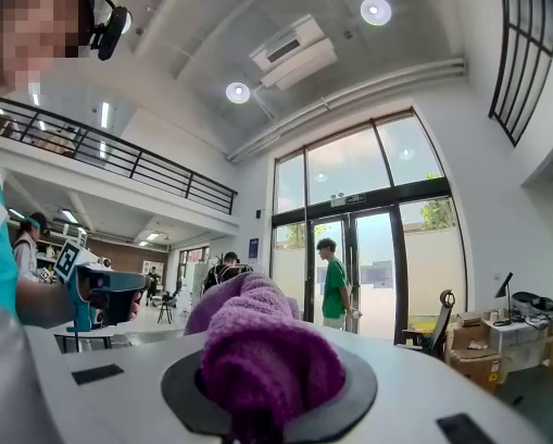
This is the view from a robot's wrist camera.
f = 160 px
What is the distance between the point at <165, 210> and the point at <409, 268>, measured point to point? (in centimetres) Approximately 453.6 centimetres.
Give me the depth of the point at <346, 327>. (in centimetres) About 234.0 centimetres.
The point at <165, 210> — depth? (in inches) Roughly 118.6 inches from the viewpoint.
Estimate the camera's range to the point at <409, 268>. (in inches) 81.1 inches from the camera.
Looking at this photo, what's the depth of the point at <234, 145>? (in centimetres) Its depth is about 500.0 centimetres.
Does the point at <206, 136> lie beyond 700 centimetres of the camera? No.
